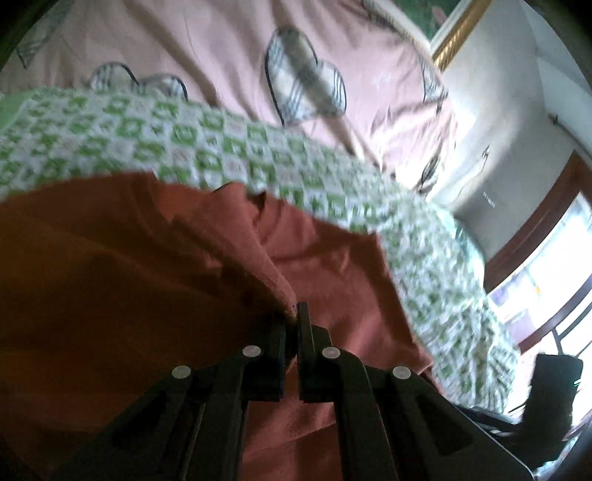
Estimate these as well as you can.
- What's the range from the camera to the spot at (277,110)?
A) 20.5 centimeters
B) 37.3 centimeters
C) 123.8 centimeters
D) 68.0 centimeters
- B
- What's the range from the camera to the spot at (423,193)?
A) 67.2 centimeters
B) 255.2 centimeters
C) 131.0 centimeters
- A
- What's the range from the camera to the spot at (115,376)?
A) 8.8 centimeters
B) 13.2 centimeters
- A
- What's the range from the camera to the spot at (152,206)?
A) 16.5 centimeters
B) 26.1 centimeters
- A
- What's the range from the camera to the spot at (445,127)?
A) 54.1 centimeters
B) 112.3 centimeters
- A
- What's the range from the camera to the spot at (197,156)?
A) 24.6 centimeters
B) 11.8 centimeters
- A
